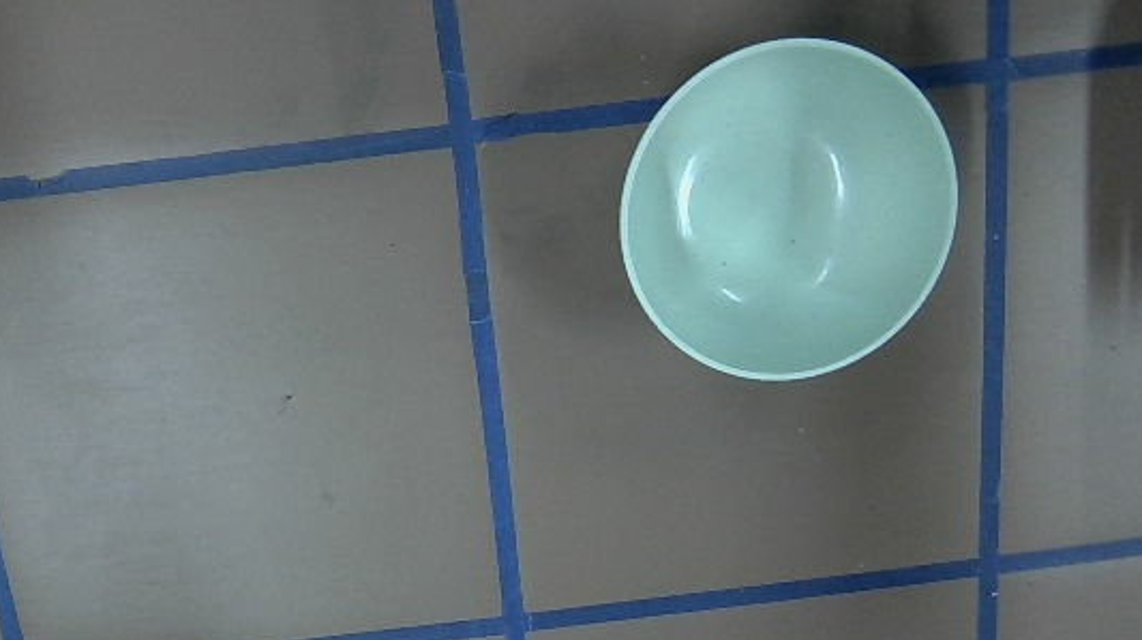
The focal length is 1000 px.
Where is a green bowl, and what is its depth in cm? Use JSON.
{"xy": [789, 206], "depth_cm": 44.4}
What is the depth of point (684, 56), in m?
0.43
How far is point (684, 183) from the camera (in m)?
0.44
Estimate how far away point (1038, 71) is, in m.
0.44
